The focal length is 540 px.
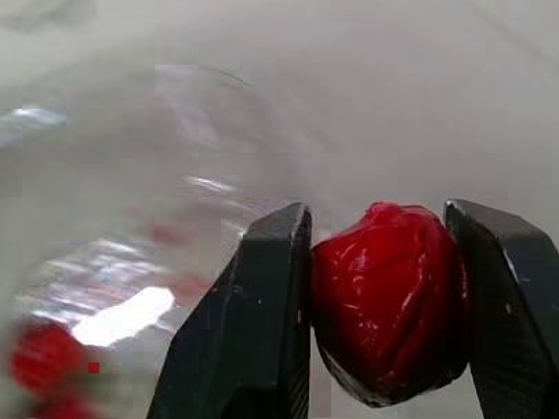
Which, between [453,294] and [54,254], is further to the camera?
[54,254]

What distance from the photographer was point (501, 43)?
11.90 inches

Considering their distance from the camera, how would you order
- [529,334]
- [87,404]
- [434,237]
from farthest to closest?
1. [87,404]
2. [434,237]
3. [529,334]

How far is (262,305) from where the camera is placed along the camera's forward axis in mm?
67

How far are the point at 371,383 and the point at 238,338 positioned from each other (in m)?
0.023

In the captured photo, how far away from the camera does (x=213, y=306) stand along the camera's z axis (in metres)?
0.070

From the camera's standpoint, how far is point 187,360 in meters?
0.065

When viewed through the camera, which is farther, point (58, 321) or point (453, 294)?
point (58, 321)

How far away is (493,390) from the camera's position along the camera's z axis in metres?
0.072

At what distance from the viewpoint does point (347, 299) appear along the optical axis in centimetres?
7.8

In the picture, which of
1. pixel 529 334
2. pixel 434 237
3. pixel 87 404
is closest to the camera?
pixel 529 334

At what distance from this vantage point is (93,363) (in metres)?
0.229

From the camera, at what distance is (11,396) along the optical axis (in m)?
0.227

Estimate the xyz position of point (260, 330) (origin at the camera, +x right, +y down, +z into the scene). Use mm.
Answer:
(-2, 14, 64)

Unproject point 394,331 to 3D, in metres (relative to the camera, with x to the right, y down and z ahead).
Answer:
(0.016, 0.017, 0.075)

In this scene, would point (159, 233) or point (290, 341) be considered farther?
point (159, 233)

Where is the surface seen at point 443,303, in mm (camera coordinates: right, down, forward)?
(24, 14, 78)

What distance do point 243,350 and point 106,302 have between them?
195 mm

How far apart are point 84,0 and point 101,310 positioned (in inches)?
8.68

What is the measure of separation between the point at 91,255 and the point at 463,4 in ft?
0.847

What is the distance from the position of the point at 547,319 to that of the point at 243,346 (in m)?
0.035

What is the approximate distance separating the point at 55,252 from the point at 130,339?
0.058 metres

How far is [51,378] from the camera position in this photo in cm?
22.8
